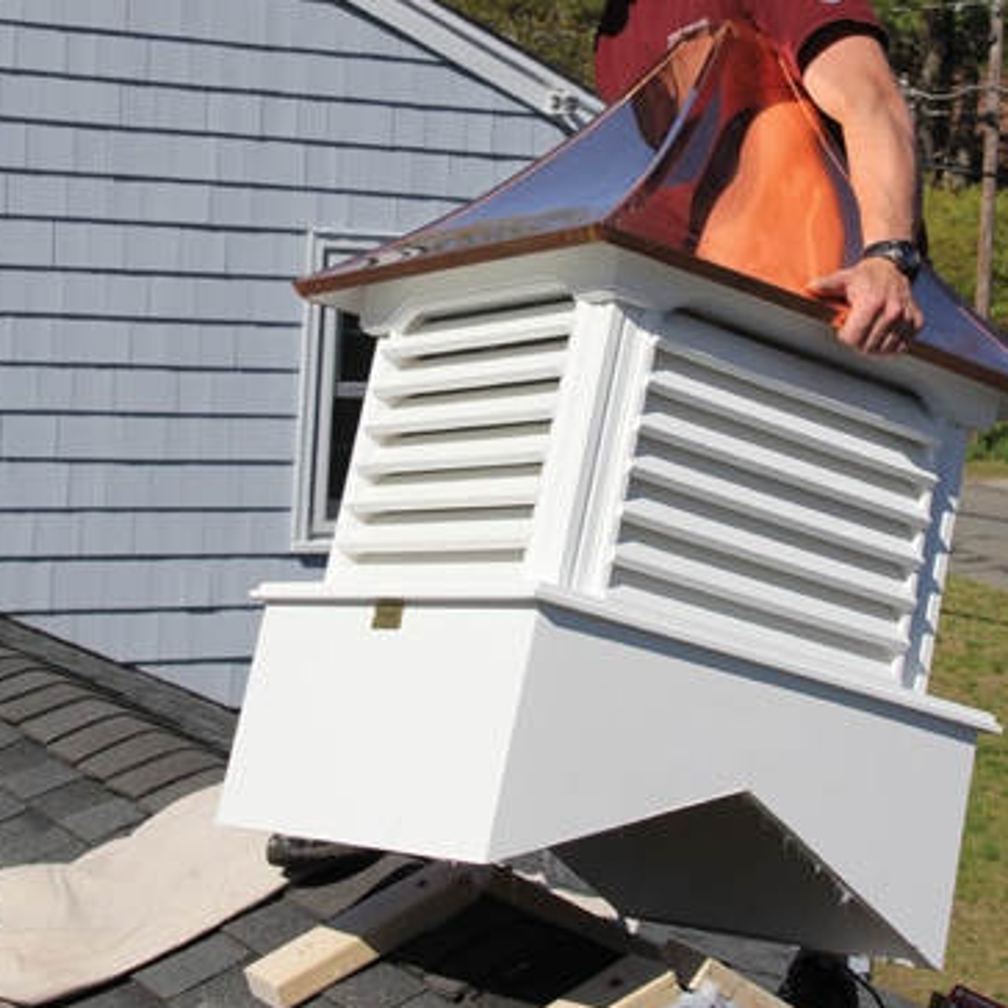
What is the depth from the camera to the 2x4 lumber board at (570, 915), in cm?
265.9
